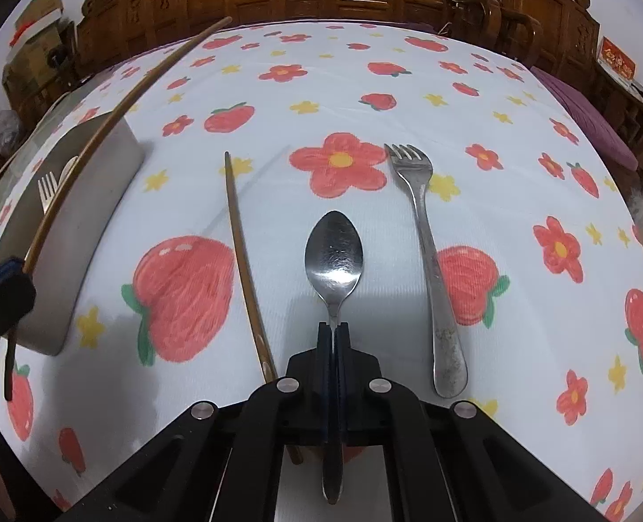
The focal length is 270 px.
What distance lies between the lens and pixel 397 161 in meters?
0.169

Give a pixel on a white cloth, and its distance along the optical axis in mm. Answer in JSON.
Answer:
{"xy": [489, 153], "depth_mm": 193}

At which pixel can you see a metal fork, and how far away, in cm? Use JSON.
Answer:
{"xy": [427, 241], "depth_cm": 14.9}

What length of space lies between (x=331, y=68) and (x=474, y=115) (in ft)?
0.572

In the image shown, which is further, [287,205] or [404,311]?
[287,205]

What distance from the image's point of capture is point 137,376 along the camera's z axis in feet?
0.394

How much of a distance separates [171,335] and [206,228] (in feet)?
0.231

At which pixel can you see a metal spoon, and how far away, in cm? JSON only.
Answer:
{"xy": [334, 254], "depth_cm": 13.8}

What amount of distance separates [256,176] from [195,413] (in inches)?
6.20

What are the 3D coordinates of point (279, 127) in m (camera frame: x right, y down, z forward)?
(-0.036, -0.113, 0.209)

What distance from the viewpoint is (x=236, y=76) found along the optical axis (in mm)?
273

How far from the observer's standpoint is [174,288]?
0.145 meters

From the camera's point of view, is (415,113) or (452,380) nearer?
(452,380)

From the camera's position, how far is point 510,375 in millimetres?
113

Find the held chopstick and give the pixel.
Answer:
(113, 113)

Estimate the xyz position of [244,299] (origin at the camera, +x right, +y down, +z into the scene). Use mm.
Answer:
(-41, 20, 141)

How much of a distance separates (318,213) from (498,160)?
167 mm

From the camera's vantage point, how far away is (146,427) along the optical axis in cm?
10.6

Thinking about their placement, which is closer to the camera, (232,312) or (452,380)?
(452,380)

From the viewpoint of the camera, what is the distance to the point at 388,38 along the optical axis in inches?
13.51

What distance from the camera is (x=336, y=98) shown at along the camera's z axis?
230mm
